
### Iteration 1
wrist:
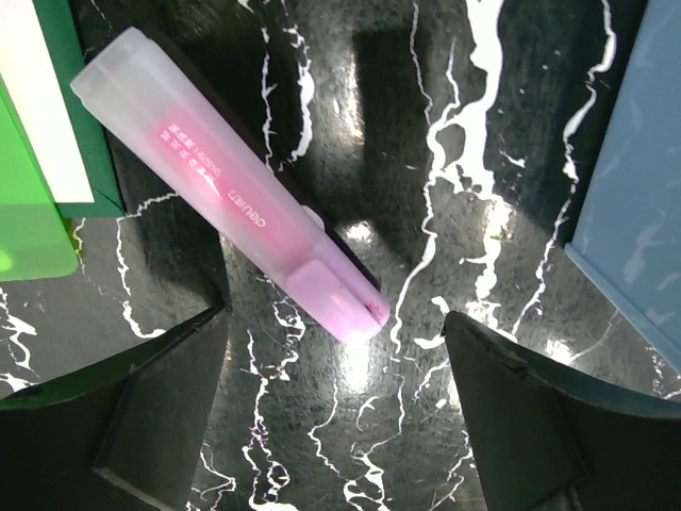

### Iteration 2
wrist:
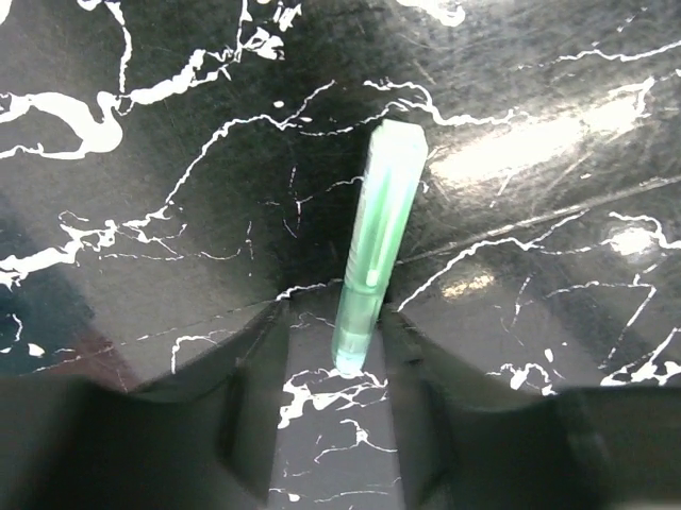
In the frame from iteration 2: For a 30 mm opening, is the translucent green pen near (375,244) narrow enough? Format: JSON {"answer": true}
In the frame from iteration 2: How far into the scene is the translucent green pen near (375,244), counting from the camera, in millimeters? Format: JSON {"answer_mm": 116}
